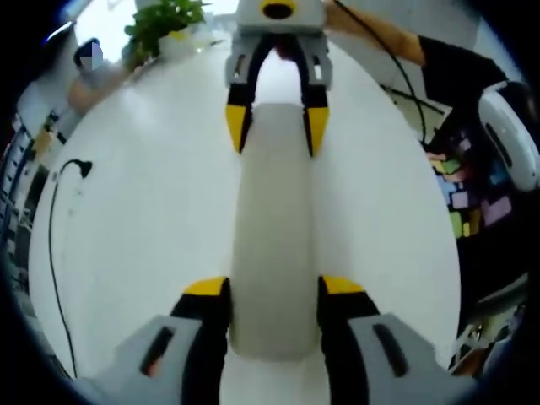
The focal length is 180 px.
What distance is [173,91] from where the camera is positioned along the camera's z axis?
0.283 m

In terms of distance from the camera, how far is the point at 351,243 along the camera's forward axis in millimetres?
139

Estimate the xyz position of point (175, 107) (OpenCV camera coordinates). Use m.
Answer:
(-0.180, -0.166, 0.245)

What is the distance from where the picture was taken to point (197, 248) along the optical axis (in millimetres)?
138

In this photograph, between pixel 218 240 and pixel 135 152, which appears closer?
pixel 218 240

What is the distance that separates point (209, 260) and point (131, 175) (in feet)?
0.559

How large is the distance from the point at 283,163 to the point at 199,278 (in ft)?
0.381

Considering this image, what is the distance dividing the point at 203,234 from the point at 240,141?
0.093 meters

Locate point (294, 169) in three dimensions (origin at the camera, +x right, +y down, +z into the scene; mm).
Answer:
(14, -24, 133)

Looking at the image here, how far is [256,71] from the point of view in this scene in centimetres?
14.3

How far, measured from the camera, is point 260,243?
4.24 inches

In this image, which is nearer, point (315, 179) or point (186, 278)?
point (186, 278)

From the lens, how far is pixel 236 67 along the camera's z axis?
130 mm

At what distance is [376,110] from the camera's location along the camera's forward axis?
23.4cm

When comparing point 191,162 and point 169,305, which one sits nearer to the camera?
point 169,305

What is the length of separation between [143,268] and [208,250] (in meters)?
0.077

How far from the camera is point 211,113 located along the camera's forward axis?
22.5 cm
